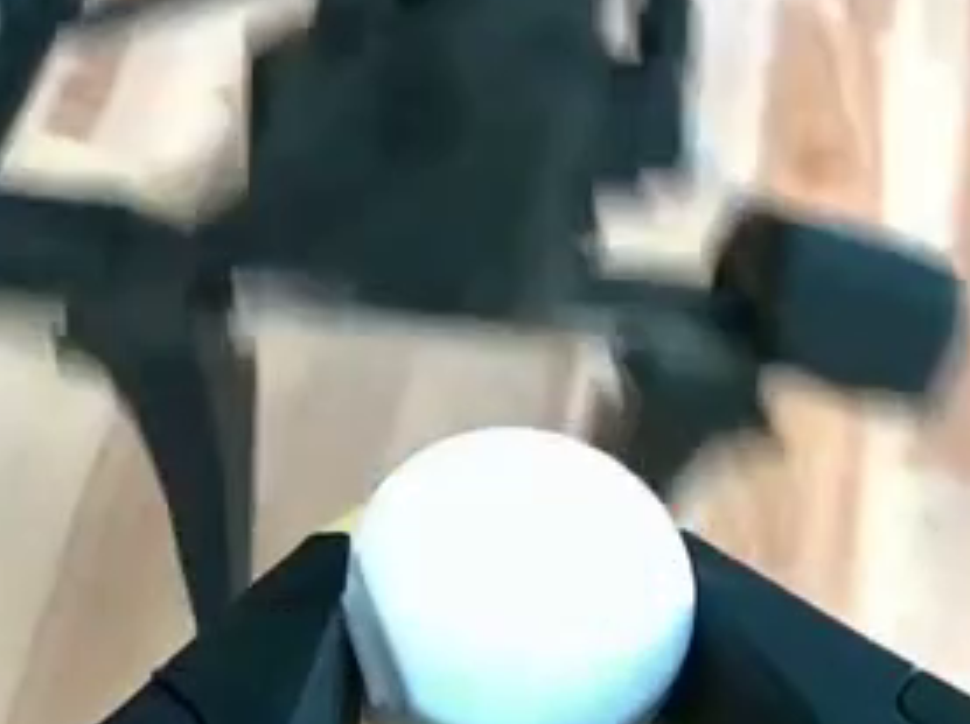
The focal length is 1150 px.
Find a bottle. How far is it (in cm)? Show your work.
Position in the image: (520, 676)
Endpoints: (358, 662), (694, 578)
Size in pixels = √((694 - 358)² + (662 - 578)²) = 346 px
True size ≈ 2.7 cm
Distance = focal length · true size / size in pixels = 1150 · 2.7 / 346 = 9.0 cm
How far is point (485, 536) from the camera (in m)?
0.092
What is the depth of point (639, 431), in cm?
21.7
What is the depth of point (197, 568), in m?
0.231
